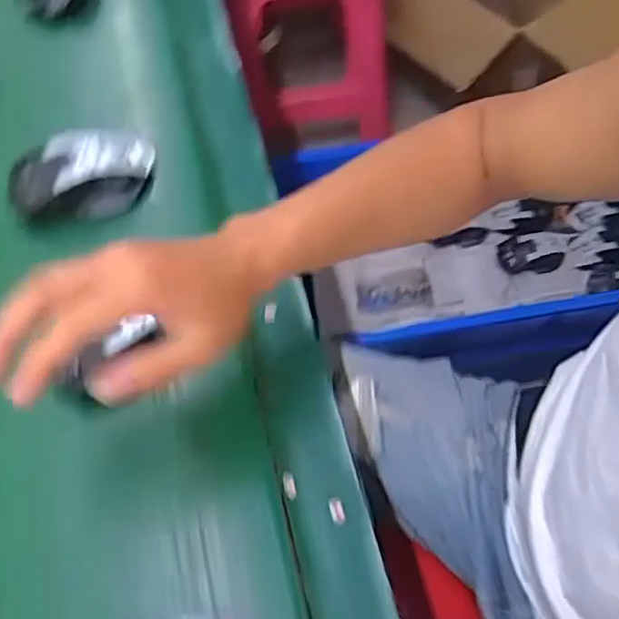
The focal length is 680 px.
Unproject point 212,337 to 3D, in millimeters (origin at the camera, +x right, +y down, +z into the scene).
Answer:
(-53, 15, 369)

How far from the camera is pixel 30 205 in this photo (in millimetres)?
542

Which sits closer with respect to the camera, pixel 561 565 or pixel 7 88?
pixel 561 565

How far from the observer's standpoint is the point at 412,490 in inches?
23.98

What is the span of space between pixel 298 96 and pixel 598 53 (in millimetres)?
611

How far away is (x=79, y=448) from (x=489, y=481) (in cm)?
36.4

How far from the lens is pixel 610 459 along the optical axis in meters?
0.372

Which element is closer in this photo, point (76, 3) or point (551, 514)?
point (551, 514)

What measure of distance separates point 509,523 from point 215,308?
13.44 inches

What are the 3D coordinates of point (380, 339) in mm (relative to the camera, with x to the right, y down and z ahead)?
(105, 44, 1003)

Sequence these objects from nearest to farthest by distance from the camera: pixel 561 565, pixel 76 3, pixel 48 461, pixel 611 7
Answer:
pixel 561 565
pixel 48 461
pixel 76 3
pixel 611 7

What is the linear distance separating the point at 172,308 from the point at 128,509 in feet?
1.052

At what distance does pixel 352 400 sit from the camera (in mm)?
622

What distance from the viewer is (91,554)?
580 millimetres

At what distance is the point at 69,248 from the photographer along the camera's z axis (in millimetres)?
635

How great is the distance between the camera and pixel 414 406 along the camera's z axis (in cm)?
62.6

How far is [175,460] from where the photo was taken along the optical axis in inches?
24.81

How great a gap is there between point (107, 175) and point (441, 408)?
35.4cm

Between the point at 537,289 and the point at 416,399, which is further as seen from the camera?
the point at 537,289

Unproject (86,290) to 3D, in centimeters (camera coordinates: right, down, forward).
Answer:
(-11.2, -0.9, 34.2)

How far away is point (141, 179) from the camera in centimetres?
56.4

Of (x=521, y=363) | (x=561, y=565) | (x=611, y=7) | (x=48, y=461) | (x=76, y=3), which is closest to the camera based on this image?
(x=561, y=565)

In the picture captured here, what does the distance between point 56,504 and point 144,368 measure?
305 mm
